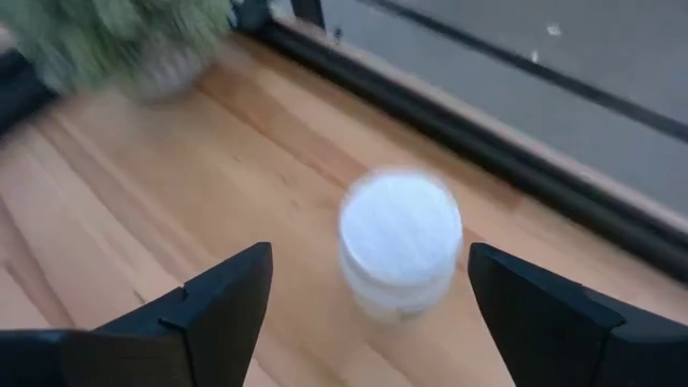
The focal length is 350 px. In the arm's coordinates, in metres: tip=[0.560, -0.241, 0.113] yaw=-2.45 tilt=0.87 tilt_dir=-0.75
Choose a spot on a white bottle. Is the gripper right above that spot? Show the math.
White bottle: pixel (400, 216)
Where the gripper would land: (378, 268)
Offset right in the image ~ 0.009 m
Offset up in the image ~ 0.019 m
Image right, in the arm's axes = (cos(yaw), sin(yaw)) = (cos(-2.45), sin(-2.45)) = (-0.770, -0.638)
Image up, in the arm's axes = (-sin(yaw), cos(yaw)) = (0.638, -0.770)
Move = offset right * image right + offset up * image up = 0.009 * (-0.770, -0.638) + 0.019 * (0.638, -0.770) = (0.005, -0.020) m
Goal = tip + move = (0.560, -0.241) + (0.005, -0.020) = (0.565, -0.261) m
Length of the move = sqrt(0.005**2 + (-0.020)**2) = 0.021 m
Lined up (within 0.02 m)? 0.021 >= 0.02, so no
